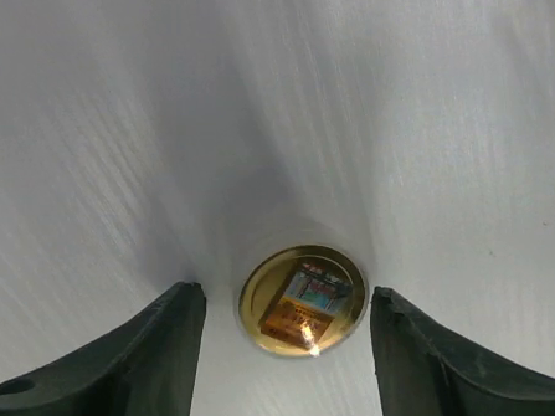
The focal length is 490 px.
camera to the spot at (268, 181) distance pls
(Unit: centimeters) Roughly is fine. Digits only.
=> 14
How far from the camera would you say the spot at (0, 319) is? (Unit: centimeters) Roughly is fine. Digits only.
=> 15
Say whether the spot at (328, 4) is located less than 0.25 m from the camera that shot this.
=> Yes
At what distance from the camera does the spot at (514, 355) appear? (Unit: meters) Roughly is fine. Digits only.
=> 0.17
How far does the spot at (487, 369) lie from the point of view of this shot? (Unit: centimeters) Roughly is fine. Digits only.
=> 8
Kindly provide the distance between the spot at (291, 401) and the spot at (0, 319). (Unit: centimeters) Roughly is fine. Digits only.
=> 10
